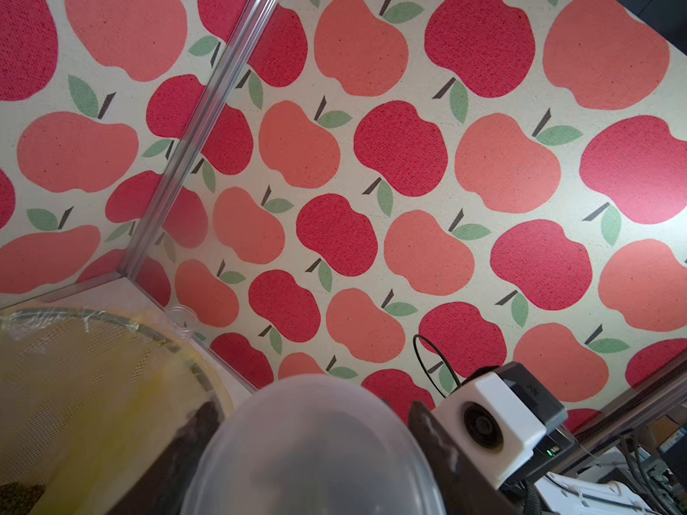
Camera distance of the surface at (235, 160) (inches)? approximately 24.2 inches
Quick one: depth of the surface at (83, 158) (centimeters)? approximately 41.7 centimeters
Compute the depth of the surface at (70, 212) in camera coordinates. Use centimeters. approximately 45.2 centimeters
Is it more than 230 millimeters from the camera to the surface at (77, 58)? yep
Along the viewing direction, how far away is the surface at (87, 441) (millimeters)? approximately 271 millimeters
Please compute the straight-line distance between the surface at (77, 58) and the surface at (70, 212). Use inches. approximately 9.6 inches
